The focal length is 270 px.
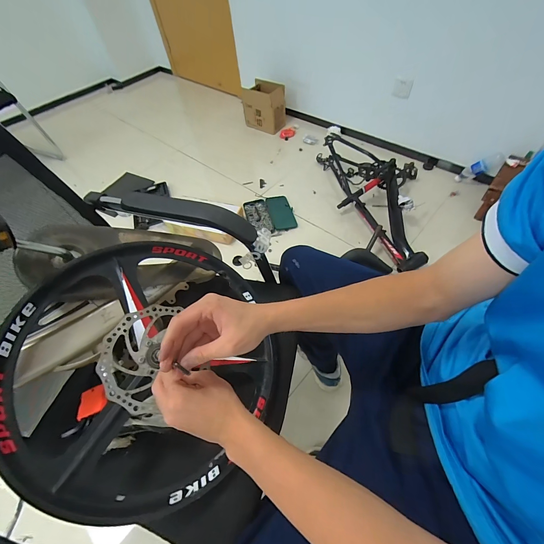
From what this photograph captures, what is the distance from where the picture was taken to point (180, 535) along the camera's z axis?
40.7 centimetres

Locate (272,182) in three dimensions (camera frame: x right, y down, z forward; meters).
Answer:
(0.001, -0.520, 1.552)

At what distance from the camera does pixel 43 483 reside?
0.339m

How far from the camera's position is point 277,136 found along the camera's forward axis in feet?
5.959

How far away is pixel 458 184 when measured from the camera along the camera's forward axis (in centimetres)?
145.2

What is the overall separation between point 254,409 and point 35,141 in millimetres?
2129

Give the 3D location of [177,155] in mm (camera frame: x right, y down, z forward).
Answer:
(-644, -789, 1818)

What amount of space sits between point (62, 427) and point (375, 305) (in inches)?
22.83

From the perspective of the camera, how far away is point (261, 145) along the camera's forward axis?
1.770 metres

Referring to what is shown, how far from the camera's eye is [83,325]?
0.453m

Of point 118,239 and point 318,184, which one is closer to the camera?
point 118,239

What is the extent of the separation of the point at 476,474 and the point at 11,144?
0.832m

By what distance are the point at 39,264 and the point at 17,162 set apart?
0.177 metres

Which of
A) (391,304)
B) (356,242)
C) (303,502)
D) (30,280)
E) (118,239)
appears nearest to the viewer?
(303,502)

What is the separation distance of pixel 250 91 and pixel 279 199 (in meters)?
0.737

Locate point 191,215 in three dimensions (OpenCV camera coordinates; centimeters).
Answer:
(-15.0, -10.6, 50.0)

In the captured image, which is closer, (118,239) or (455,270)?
(455,270)

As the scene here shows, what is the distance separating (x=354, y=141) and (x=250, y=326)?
1.886 metres

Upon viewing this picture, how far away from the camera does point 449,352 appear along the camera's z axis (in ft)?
1.377

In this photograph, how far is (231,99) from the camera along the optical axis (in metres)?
1.977

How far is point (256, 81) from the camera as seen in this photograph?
171.7 cm

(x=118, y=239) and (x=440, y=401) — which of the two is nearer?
(x=440, y=401)

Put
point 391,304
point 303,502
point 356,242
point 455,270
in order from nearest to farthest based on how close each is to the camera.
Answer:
point 303,502 < point 455,270 < point 391,304 < point 356,242
